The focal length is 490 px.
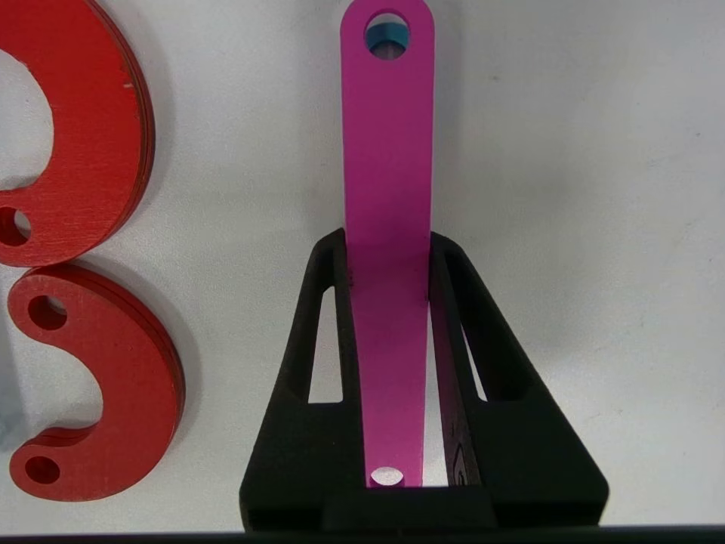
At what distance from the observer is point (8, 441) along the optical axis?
14.2cm

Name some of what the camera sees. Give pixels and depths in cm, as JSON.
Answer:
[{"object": "short pink strip", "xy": [387, 190], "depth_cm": 10.5}]

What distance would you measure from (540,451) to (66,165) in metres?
0.114

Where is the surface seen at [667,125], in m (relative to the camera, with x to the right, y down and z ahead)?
(0.074, -0.035, 0.118)

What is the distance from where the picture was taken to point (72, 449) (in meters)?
0.134

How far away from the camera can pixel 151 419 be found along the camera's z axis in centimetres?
13.2

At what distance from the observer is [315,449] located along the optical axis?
0.233 ft

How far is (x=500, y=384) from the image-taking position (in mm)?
91

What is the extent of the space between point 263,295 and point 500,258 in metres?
0.063

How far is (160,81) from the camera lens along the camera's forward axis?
4.44 inches

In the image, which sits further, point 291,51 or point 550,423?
point 291,51

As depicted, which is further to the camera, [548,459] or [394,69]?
[394,69]

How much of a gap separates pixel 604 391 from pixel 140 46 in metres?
0.151

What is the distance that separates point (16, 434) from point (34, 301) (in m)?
0.049

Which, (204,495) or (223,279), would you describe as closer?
(223,279)

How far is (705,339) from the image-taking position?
0.136m

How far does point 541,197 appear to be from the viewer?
123mm

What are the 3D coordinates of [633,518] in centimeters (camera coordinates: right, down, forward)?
(8.6, 7.8, 15.5)
